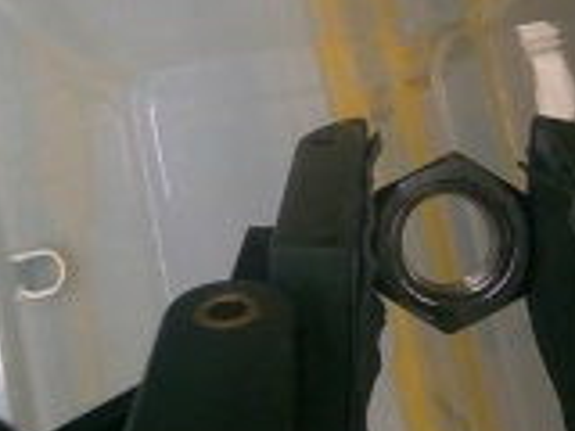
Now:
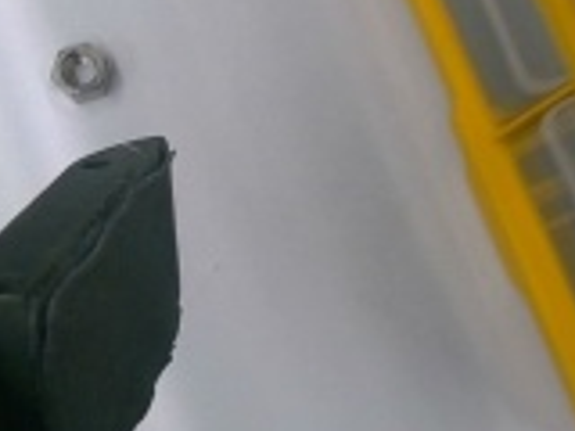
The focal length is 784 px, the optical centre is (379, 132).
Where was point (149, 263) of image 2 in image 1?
on the gripper
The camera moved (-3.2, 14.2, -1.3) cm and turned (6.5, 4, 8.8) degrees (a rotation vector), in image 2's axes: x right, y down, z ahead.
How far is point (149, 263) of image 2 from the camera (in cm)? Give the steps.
Match in image 1: it moves with the camera, so can't triangulate
Estimated depth ≈ 8.6 cm
